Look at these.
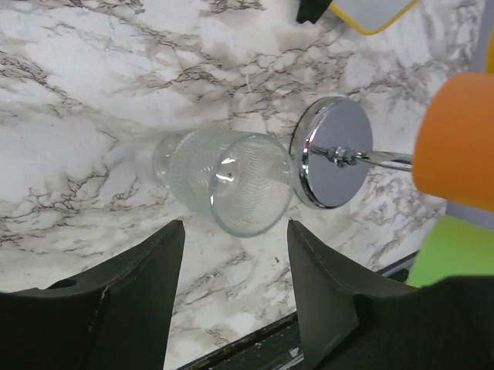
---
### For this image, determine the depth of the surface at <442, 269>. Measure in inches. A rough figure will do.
8

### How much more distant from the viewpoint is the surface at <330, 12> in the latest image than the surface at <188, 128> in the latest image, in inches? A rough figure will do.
3

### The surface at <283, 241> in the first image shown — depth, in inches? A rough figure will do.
15

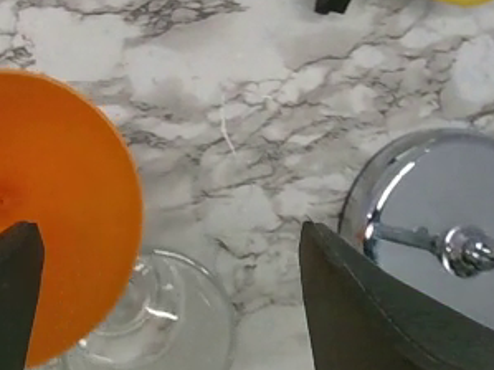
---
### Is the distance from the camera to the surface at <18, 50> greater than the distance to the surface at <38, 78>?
Yes

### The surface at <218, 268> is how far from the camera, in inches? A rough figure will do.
14

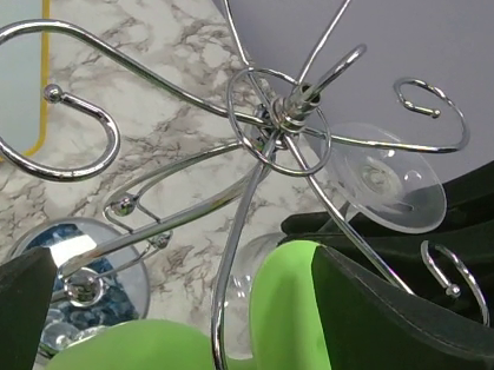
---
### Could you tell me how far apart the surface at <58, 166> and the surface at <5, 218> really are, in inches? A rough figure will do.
3

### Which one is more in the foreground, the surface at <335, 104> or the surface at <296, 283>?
surface at <296, 283>

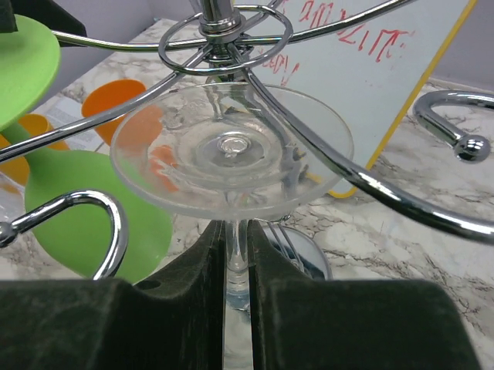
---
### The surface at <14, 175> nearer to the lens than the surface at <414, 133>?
Yes

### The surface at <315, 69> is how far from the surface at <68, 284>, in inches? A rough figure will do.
17

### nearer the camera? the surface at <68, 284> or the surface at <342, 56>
surface at <68, 284>

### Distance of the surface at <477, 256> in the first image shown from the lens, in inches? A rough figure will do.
7

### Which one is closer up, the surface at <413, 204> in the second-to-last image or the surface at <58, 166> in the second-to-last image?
surface at <413, 204> in the second-to-last image

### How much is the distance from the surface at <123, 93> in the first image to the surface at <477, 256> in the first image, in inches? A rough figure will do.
11

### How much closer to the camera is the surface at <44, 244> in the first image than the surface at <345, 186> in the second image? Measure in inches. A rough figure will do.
7

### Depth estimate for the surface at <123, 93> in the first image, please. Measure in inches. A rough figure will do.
9

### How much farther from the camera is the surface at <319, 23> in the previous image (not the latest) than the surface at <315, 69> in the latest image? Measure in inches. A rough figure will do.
12

